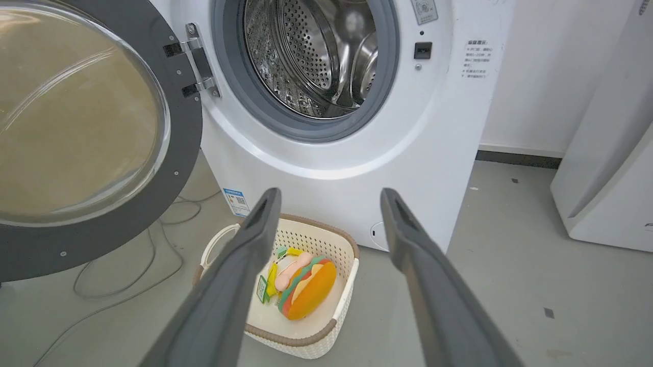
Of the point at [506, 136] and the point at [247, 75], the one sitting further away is the point at [506, 136].
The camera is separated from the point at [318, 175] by 21.8 in.
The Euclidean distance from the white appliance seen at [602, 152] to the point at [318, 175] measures 24.4 in.
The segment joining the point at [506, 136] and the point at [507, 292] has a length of 21.2 in.
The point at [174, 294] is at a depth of 25.0 in.
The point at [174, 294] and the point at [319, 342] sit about 17.6 in from each other.
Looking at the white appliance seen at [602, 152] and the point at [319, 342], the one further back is the white appliance seen at [602, 152].
